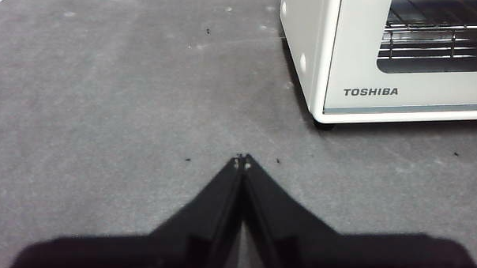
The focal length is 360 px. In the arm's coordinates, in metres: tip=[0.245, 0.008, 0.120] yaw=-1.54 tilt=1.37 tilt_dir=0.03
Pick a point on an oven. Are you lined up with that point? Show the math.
Oven: at (384, 13)
Where the gripper would land if lowered straight down: below the picture
Gap right in the picture: about 0.090 m
Gap up in the picture: about 0.134 m
Picture right, in the arm's axes = (cos(yaw), sin(yaw)) = (cos(-1.54), sin(-1.54)) = (0.031, -1.000)
Picture up, in the arm's axes = (-sin(yaw), cos(yaw)) = (1.000, 0.031)
Move = gap right * picture right + gap up * picture up = 0.090 * (0.031, -1.000) + 0.134 * (1.000, 0.031) = (0.137, -0.086) m
Target = tip + move = (0.245, 0.008) + (0.137, -0.086) = (0.382, -0.078) m
Distance to move = sqrt(0.137^2 + (-0.086)^2) = 0.162 m
Lined up (within 0.02 m)? 0.162 >= 0.02, so no
